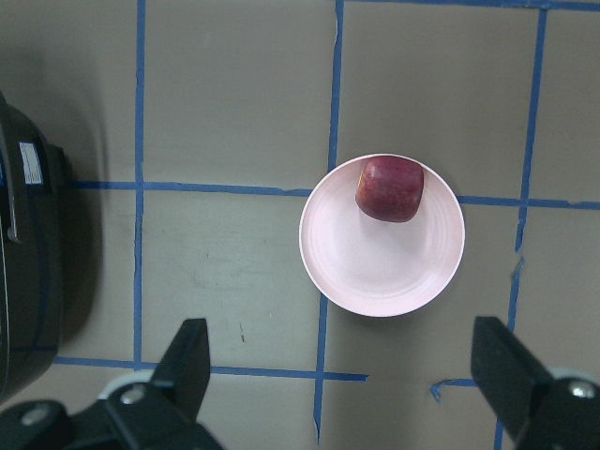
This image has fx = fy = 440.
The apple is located 33 centimetres from the end effector's fingertips.
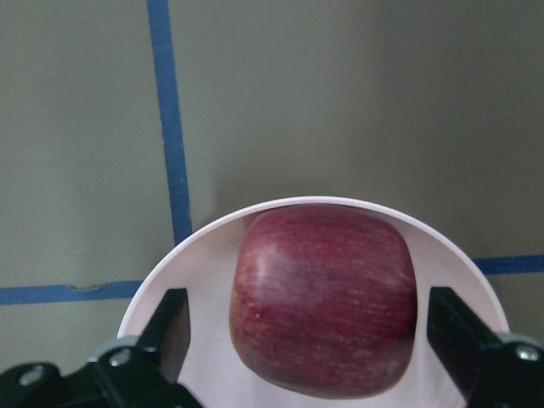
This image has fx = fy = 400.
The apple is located 3 centimetres from the end effector's fingertips.
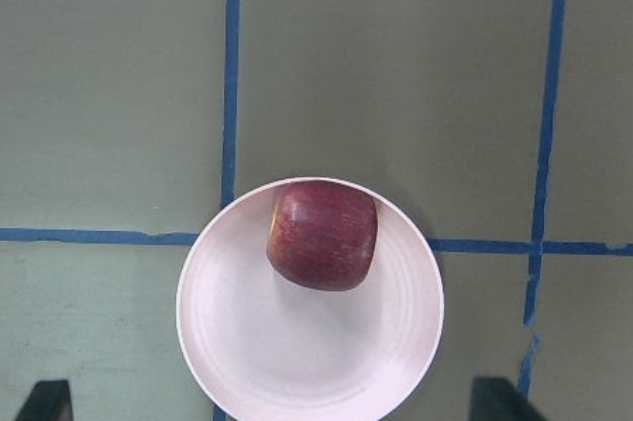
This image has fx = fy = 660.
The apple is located 27 centimetres from the end effector's fingertips.
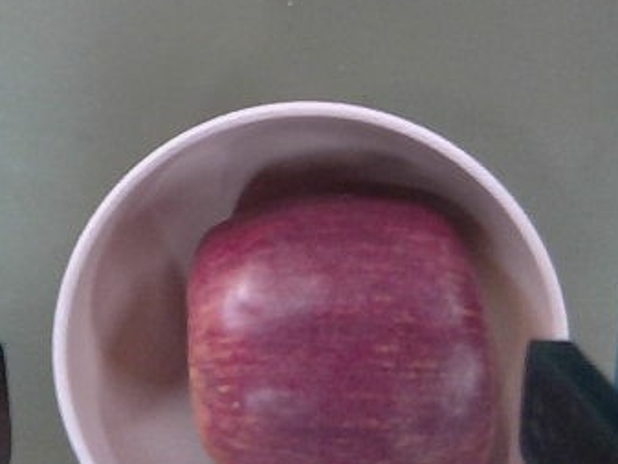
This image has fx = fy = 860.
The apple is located 4 centimetres from the end effector's fingertips.
